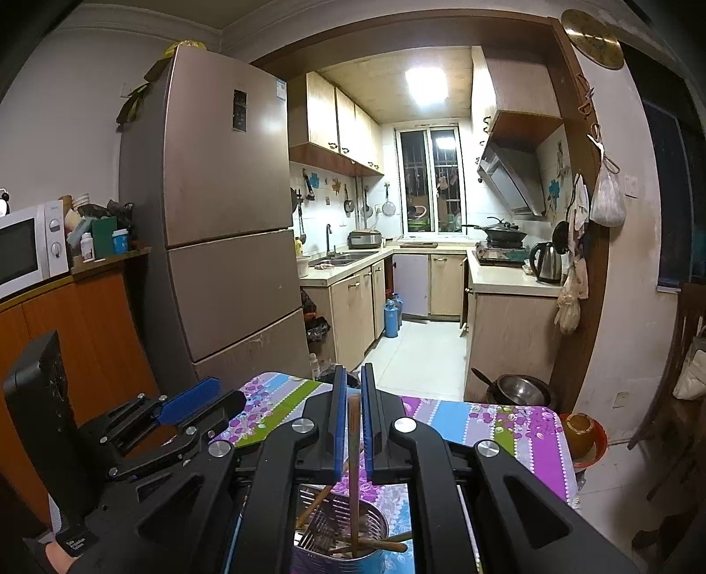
For this image, determine the depth of the floral tablecloth @ 486,424. I need it in centimeters. Answer in a sentence.
The floral tablecloth @ 486,424 sits about 46 cm away.
How far off is the electric kettle @ 547,263 from whoever took this picture (centimeters)? Answer in a sentence.
It's roughly 116 cm from the lens.
How far away from the viewer does the tall bronze refrigerator @ 212,212 sit (centimeters)? Tell me briefly.
About 73 cm from the camera.
For this image, determine the depth of the spot at pixel 220,196. I need it in centimeters. Answer in a sentence.
The camera is 74 cm from the spot at pixel 220,196.
